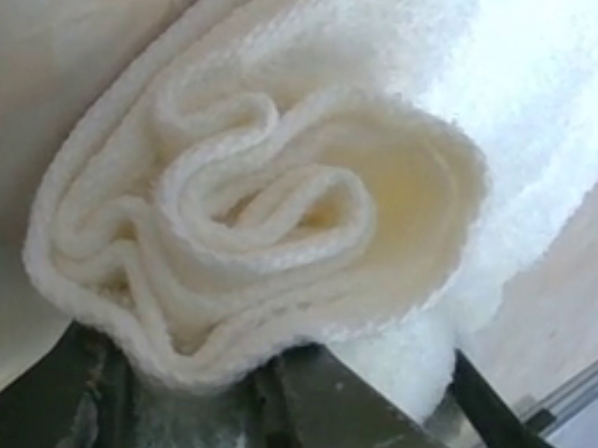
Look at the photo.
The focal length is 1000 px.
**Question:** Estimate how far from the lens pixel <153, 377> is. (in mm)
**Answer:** Around 114 millimeters.

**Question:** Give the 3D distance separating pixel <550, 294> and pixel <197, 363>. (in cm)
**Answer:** That's roughly 36.1 centimeters.

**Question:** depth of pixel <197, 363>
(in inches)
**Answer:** It's roughly 4.5 inches from the lens.

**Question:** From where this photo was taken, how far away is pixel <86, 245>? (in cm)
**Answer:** Somewhere near 11.9 centimeters.

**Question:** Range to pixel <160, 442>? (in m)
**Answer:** It's about 0.128 meters away.

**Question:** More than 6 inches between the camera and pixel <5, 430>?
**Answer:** No

